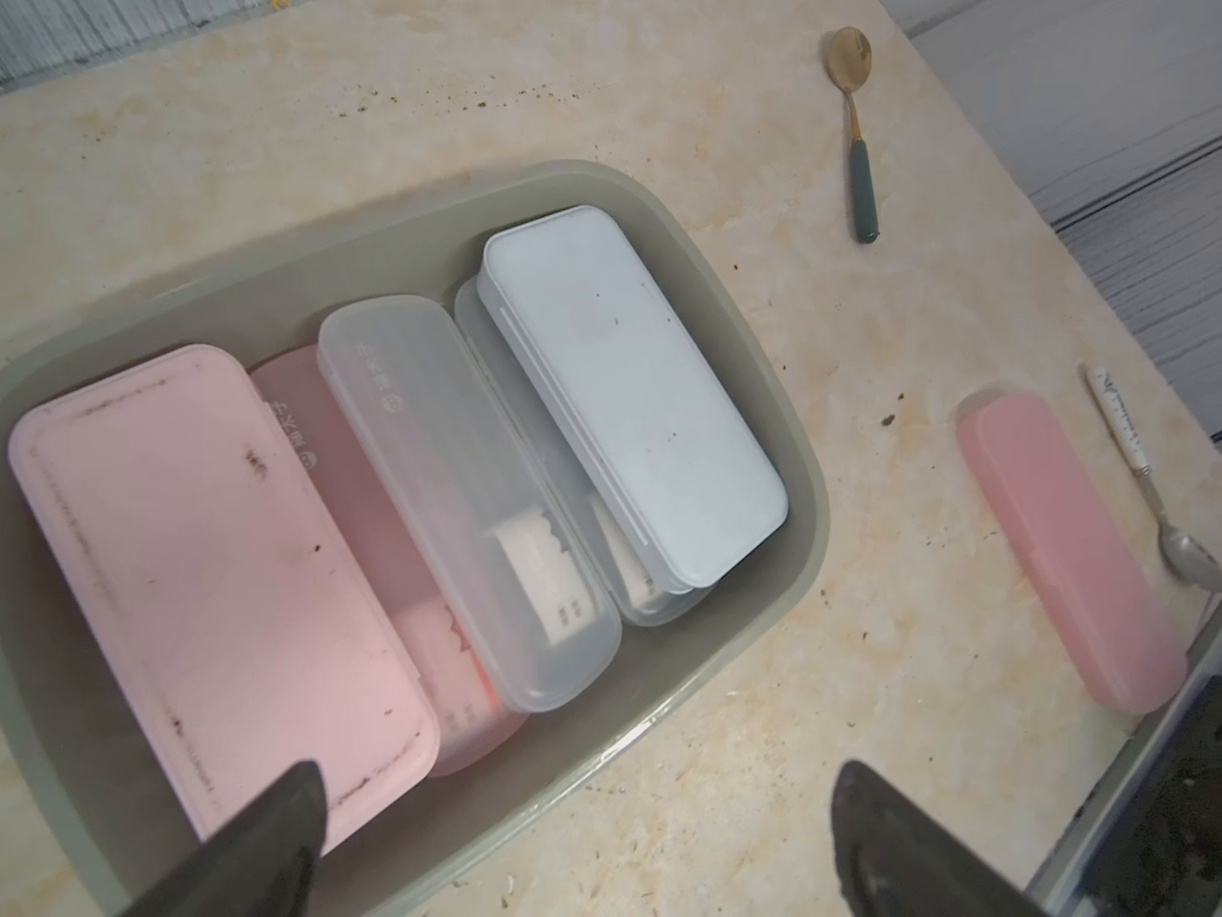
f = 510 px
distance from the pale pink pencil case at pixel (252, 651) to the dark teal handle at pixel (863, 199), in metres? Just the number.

0.489

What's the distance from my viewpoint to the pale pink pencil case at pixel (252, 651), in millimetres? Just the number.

204

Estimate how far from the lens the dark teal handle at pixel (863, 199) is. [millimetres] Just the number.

399

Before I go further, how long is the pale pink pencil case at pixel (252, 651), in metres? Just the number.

0.200

